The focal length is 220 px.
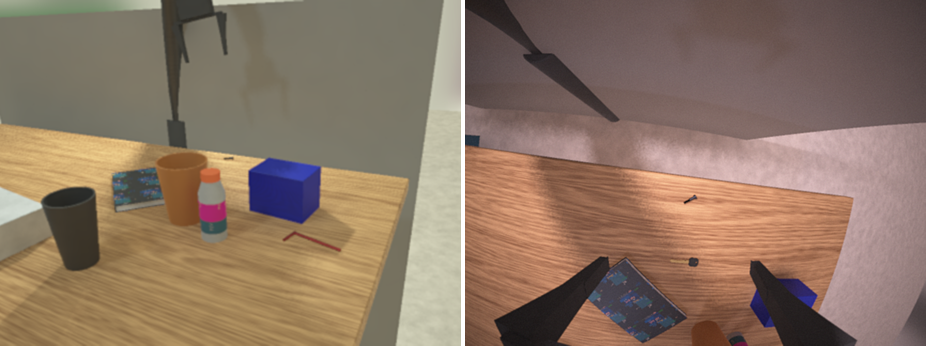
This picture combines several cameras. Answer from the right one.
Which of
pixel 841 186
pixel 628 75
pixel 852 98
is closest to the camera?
pixel 852 98

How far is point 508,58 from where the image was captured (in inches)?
11.06

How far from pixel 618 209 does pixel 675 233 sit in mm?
106

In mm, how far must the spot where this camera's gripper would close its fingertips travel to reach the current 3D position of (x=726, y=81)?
342

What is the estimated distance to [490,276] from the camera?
0.308 metres

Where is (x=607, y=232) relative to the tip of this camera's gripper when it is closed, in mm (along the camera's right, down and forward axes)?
(-139, 42, 221)

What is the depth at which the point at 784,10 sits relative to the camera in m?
0.155

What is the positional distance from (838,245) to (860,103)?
1.109 ft

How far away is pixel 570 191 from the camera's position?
33.6cm

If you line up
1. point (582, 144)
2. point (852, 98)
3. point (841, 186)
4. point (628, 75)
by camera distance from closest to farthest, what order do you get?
point (852, 98)
point (628, 75)
point (582, 144)
point (841, 186)

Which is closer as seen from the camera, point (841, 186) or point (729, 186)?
point (729, 186)

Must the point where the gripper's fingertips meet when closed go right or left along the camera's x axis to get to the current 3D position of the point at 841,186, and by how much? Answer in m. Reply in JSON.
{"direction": "right", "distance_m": 1.074}

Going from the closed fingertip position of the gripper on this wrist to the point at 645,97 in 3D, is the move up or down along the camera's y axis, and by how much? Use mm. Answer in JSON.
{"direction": "up", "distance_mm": 265}

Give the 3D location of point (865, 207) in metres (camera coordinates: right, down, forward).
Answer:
(1.408, 0.283, 1.456)

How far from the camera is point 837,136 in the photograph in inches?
52.50

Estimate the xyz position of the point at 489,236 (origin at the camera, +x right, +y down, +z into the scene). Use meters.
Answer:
(-0.423, 0.129, 0.305)

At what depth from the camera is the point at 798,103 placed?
0.410 metres

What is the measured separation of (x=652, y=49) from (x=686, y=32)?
7.4 centimetres

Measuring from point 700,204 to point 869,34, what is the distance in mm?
342

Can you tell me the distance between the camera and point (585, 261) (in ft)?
1.146

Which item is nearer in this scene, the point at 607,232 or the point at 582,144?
the point at 607,232

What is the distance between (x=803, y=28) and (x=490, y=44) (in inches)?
17.97

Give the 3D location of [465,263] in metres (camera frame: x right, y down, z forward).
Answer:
(-0.543, 0.213, 0.291)

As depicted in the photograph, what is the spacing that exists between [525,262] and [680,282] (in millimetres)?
316

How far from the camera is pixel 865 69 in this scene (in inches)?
7.99

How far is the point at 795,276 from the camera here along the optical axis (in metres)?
0.433
